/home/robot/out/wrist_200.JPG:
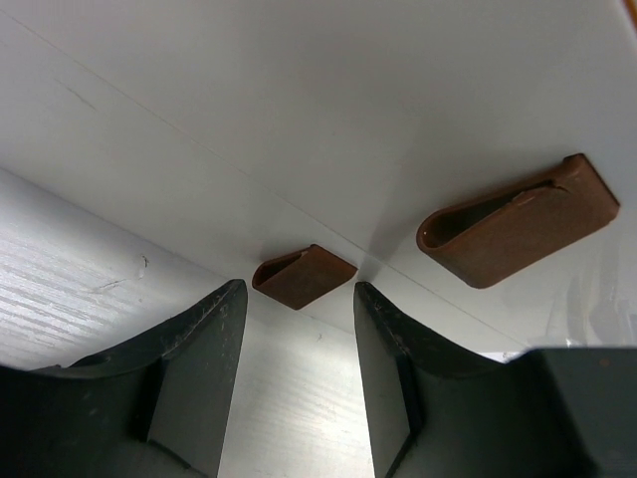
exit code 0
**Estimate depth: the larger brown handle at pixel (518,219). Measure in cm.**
~8.0 cm

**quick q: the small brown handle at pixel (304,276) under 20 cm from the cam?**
yep

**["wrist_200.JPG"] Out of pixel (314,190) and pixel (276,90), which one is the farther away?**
pixel (314,190)

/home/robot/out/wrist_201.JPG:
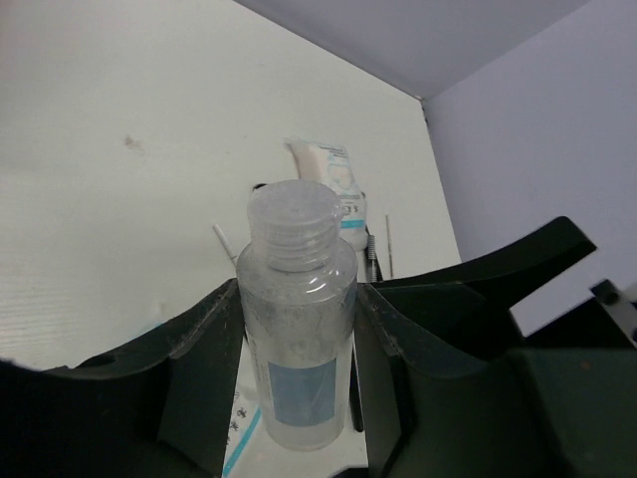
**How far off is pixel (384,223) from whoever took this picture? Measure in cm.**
~62.2 cm

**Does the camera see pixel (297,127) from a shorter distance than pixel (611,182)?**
yep

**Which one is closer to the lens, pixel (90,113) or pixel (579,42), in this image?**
pixel (90,113)

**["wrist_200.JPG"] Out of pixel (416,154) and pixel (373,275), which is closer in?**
pixel (416,154)

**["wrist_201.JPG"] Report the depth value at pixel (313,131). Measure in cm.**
~56.9 cm

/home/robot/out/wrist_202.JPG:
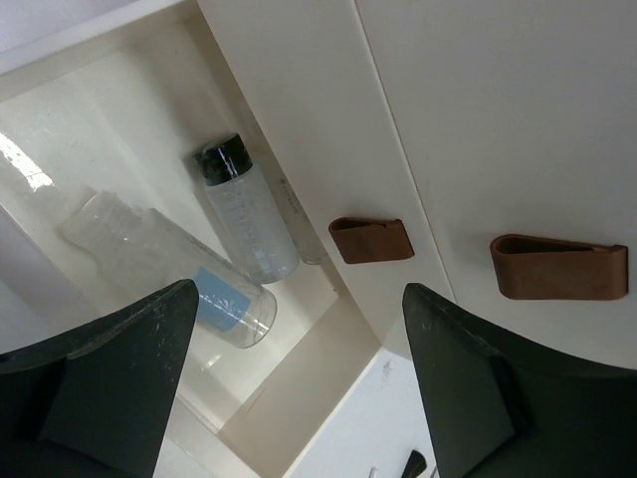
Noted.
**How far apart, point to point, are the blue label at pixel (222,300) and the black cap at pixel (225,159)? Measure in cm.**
~7.8 cm

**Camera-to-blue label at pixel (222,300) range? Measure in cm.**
~21.4 cm

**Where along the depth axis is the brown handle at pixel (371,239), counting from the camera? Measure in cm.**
~17.6 cm

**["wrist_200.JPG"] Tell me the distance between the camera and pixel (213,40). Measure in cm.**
~6.6 cm

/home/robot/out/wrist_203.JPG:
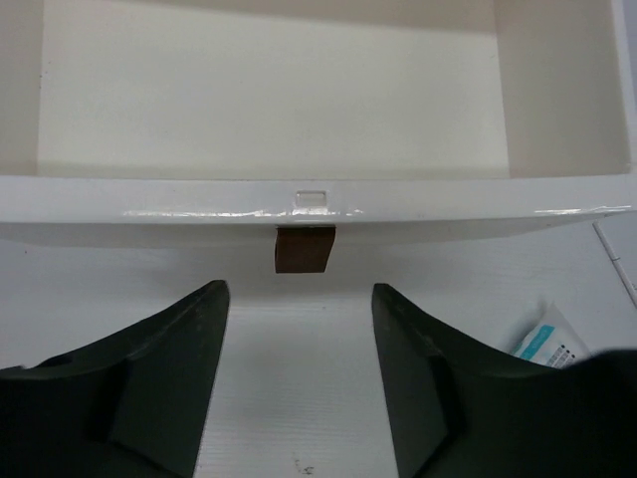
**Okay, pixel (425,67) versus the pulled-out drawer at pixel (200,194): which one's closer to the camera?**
the pulled-out drawer at pixel (200,194)

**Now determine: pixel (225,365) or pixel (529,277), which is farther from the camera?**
pixel (529,277)

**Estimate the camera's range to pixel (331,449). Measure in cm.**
~31.7 cm

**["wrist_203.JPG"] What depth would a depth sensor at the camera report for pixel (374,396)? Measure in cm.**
~32.8 cm

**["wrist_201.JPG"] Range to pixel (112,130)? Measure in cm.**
~36.6 cm

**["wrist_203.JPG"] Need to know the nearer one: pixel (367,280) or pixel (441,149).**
pixel (441,149)

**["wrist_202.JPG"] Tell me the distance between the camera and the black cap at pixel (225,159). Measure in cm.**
~21.7 cm

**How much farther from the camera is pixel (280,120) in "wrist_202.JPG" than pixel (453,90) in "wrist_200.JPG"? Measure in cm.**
11.0 cm

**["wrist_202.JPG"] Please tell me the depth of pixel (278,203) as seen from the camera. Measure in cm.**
~25.4 cm

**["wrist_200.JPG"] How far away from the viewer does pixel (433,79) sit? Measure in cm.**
~6.3 cm

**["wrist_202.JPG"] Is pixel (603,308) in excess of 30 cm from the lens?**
nope

